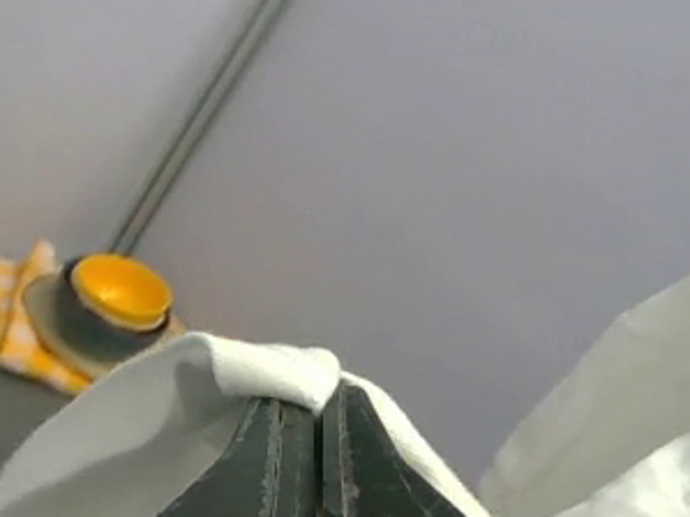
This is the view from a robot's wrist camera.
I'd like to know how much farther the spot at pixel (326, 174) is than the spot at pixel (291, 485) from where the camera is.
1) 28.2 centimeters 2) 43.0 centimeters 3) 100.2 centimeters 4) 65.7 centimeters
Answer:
3
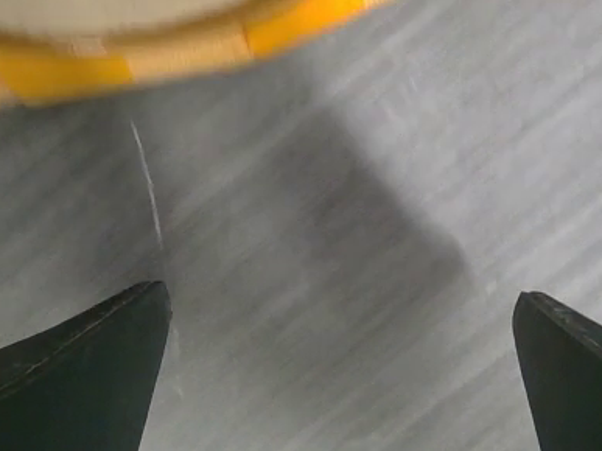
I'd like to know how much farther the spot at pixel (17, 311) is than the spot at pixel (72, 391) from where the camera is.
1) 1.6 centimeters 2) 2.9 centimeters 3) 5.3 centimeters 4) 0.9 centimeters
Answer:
3
